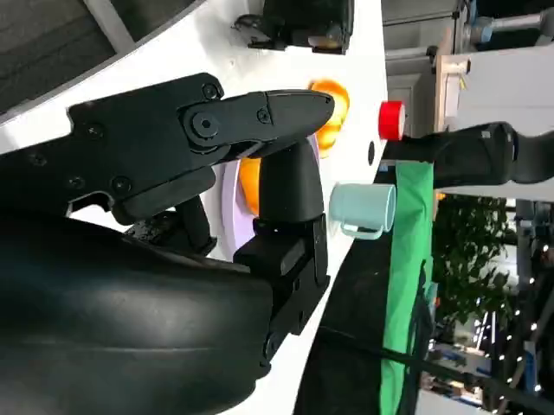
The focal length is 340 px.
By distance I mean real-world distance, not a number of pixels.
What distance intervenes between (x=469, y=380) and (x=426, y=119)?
5.325 feet

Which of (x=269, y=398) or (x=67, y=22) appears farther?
(x=67, y=22)

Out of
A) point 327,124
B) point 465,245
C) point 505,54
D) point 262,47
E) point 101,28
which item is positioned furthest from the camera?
point 465,245

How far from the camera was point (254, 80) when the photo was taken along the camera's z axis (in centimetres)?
34.4

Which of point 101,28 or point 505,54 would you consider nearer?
point 101,28

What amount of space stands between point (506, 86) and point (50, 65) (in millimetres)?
2099

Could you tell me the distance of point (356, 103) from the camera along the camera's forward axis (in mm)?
652

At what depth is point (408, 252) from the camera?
1.012 m

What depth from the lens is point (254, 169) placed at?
31.2 cm

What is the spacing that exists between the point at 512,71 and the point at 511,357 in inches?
154.55

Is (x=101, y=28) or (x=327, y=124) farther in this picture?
(x=101, y=28)

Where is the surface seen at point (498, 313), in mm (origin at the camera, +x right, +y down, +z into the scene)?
(2689, 1260, 4091)

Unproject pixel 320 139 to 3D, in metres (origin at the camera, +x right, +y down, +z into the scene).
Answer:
(0.058, -0.094, 0.453)

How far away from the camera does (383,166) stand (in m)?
1.237

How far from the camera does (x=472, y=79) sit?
189.6 centimetres

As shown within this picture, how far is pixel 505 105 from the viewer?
1.863m

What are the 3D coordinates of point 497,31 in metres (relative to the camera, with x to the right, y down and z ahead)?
(1.320, -1.076, 2.016)

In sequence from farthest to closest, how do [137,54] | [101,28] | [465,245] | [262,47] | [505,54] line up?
1. [465,245]
2. [505,54]
3. [101,28]
4. [262,47]
5. [137,54]

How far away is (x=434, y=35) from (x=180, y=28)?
2263mm

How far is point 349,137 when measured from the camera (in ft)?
2.090

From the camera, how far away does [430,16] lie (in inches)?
79.44

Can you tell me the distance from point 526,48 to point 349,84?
1.729m

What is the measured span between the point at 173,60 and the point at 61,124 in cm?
9.9
